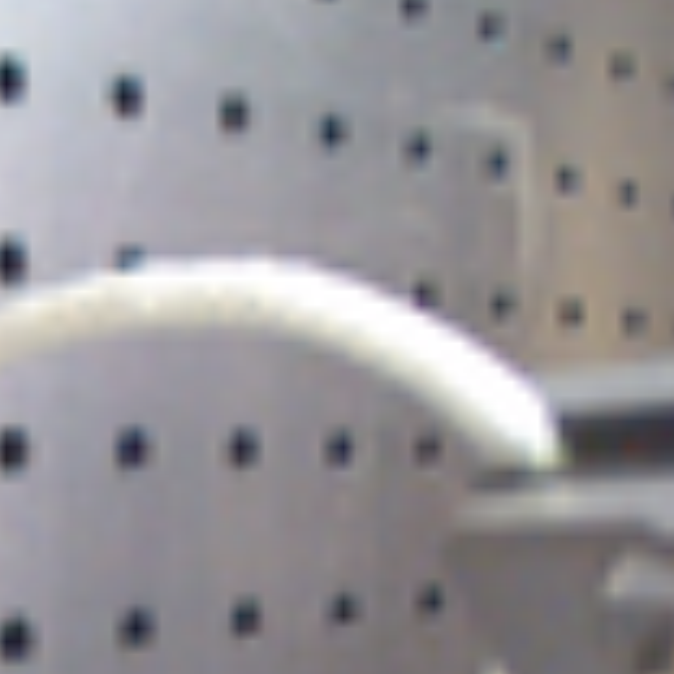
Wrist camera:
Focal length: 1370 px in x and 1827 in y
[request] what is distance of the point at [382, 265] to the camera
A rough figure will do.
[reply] 11 in
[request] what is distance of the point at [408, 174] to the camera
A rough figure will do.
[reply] 12 in
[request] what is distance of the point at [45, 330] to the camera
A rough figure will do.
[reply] 7 in
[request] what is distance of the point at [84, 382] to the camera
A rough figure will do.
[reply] 10 in
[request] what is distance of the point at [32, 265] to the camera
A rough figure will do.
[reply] 9 in
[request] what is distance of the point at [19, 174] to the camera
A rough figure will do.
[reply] 9 in
